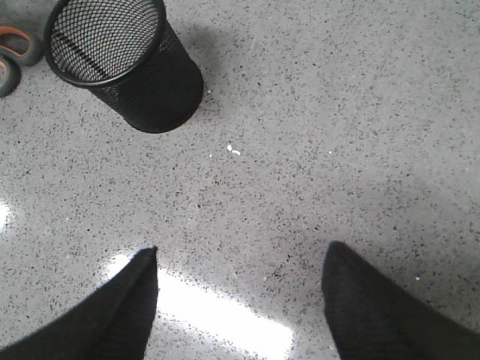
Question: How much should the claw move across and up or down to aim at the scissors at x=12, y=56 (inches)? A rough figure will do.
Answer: left by 9 inches / up by 2 inches

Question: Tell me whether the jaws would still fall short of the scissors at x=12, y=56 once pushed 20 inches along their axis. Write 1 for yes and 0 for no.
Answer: 0

